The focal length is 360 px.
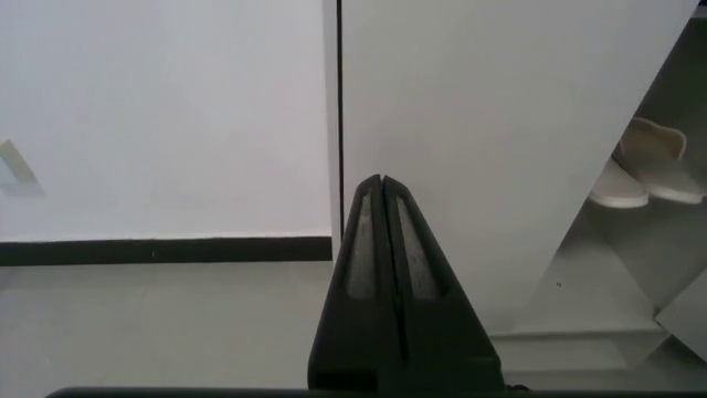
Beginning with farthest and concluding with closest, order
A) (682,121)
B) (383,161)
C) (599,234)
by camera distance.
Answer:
(599,234) → (682,121) → (383,161)

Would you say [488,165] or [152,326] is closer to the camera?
[488,165]

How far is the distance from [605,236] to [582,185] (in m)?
0.410

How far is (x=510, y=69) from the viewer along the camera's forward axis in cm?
24.0

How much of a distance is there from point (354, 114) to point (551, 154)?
0.168 metres

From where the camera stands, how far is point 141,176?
62.4 cm

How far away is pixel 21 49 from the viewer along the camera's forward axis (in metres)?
0.481

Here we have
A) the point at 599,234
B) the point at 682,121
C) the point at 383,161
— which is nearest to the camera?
the point at 383,161

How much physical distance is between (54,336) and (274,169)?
0.502 meters

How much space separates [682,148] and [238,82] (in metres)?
0.602

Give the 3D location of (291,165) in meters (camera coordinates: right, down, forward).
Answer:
(-0.107, -0.064, 0.622)

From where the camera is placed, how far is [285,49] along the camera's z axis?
0.494 metres

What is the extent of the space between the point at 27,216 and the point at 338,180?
0.726m

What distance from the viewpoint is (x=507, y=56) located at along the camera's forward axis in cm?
23.4

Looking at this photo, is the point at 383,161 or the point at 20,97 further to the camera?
the point at 20,97

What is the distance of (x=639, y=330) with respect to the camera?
522mm

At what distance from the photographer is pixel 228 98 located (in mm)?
538

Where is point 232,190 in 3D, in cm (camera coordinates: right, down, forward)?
(-21.8, -2.1, 65.1)

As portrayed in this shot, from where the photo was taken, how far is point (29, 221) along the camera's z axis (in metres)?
0.685

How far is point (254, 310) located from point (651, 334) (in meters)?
0.649

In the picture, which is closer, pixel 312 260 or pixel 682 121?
pixel 682 121

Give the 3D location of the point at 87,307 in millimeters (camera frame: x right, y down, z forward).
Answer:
(-510, 203, 686)

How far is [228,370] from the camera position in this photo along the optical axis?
60.4cm
